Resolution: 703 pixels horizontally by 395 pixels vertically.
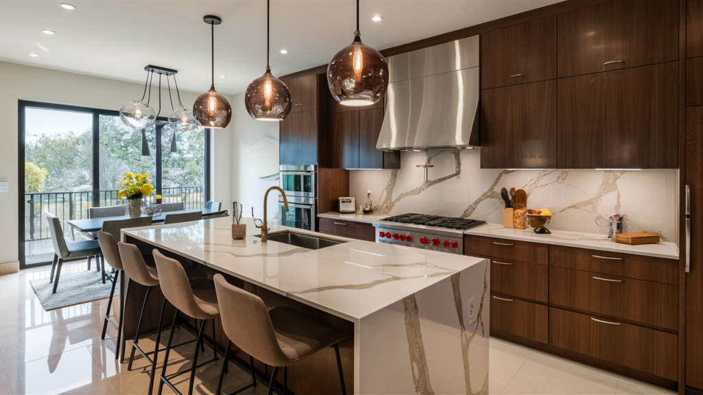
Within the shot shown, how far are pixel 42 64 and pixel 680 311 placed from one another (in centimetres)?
670

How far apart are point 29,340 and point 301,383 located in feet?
7.95

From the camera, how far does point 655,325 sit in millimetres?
2303

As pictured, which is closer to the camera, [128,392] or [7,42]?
[128,392]

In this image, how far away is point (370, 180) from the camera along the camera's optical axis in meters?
4.53

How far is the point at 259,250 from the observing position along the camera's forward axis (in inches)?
84.3

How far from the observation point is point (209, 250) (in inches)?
83.8

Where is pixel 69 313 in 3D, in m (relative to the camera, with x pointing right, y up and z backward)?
(-2.65, -1.09, -3.49)

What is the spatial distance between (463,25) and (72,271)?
17.8ft

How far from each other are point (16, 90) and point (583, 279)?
6.41 metres

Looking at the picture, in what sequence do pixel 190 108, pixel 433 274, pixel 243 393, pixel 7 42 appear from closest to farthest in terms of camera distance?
pixel 433 274, pixel 243 393, pixel 7 42, pixel 190 108

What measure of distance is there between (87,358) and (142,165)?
12.6 ft

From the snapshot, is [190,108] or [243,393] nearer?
[243,393]

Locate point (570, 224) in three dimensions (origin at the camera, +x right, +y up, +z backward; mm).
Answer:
(1821, -226, -3090)

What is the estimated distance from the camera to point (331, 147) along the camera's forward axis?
446cm

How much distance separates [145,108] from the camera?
407cm

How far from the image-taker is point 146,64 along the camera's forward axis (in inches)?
179

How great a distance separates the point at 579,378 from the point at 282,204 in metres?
3.73

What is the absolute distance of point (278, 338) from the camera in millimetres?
1507

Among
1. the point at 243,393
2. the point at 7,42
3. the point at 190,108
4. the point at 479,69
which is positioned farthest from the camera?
the point at 190,108

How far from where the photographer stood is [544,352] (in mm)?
2777

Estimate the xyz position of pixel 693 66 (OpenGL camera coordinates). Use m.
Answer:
(2.02, 0.77, -2.19)

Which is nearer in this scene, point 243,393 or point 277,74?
point 243,393
